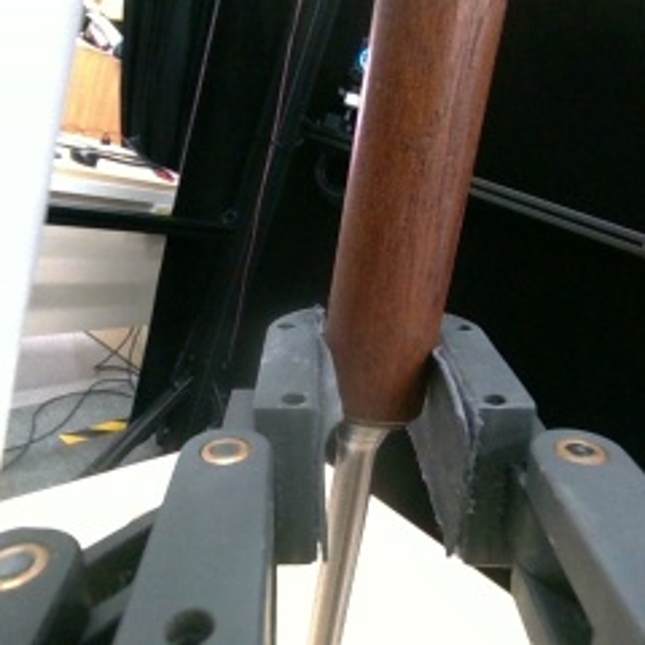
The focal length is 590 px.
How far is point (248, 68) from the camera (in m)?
1.288
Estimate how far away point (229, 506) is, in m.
0.061
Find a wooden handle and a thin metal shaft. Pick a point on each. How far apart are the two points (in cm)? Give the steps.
Wooden handle: at (434, 36), depth ≈ 8.1 cm
Thin metal shaft: at (358, 436), depth ≈ 10.2 cm
Difference across the image ≈ 6.0 cm
Depth difference = 10.2 - 8.1 = 2.1 cm
Distance = √(difference across the image² + depth difference²) = √(6.0² + 2.1²) = 6.4 cm
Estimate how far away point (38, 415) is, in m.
1.737
